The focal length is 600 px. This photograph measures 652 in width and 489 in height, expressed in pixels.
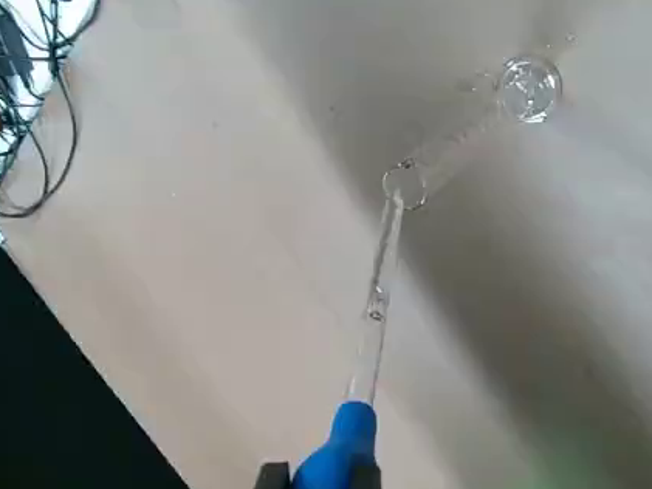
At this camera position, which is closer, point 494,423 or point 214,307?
point 494,423

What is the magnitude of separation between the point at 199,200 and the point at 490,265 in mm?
430

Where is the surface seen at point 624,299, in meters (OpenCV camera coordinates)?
(0.291, 0.053, 0.565)

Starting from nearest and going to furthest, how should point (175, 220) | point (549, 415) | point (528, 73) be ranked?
point (528, 73)
point (549, 415)
point (175, 220)

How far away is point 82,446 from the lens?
127.4 centimetres

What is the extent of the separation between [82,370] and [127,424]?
6.13 inches

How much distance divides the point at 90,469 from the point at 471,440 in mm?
882

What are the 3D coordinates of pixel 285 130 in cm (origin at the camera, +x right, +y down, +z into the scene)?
(-4.6, -13.3, 71.6)

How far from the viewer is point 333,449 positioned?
0.152m

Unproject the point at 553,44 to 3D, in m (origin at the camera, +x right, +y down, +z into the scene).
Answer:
(0.192, -0.169, 0.505)

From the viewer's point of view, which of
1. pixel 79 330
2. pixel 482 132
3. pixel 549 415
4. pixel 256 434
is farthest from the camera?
pixel 79 330

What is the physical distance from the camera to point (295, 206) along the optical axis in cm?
76.3

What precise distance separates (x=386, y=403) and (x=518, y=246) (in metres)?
0.335

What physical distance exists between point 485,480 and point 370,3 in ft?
2.001

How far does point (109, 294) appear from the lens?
1139 millimetres

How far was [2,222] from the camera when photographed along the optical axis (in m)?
1.253

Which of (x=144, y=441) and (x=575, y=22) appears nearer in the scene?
(x=575, y=22)

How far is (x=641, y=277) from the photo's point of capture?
1.792 feet

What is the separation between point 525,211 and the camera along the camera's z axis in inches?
23.04

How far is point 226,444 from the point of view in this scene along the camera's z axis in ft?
3.772

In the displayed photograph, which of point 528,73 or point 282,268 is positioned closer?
point 528,73

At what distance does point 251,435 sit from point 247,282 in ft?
1.151

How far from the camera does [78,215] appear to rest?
1073mm
